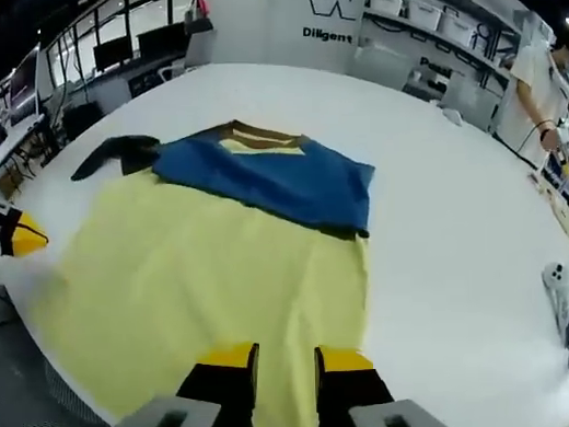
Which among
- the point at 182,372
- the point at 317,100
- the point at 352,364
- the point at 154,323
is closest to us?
the point at 352,364

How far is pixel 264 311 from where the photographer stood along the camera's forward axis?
0.178 metres

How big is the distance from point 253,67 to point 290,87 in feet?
1.272

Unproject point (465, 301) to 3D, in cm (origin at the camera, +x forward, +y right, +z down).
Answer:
(18.9, 20.8, 9.2)

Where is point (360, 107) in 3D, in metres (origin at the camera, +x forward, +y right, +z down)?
(0.544, 0.198, -0.283)

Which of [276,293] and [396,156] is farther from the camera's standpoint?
[396,156]

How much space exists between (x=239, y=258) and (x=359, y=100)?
1.968ft

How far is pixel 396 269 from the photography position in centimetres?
21.5

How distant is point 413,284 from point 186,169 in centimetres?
31.5

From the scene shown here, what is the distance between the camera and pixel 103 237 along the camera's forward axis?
0.707 ft

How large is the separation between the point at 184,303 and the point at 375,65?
78.45 inches

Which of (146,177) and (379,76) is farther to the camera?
(379,76)

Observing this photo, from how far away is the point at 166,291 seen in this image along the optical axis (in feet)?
0.593

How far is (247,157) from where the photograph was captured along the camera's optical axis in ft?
1.044

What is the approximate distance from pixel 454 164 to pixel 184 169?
0.528 m

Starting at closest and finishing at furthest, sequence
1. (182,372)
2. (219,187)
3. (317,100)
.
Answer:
(182,372) < (219,187) < (317,100)

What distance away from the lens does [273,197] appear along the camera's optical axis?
10.54 inches

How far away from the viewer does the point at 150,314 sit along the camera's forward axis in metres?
0.163

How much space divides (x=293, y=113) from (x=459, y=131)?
0.600 metres

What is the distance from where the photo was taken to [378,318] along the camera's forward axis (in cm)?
17.9

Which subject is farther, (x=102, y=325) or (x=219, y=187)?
(x=219, y=187)

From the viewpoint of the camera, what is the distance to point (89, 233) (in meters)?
0.217

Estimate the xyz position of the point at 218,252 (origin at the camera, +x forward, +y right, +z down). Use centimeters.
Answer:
(21.4, -6.4, 3.7)
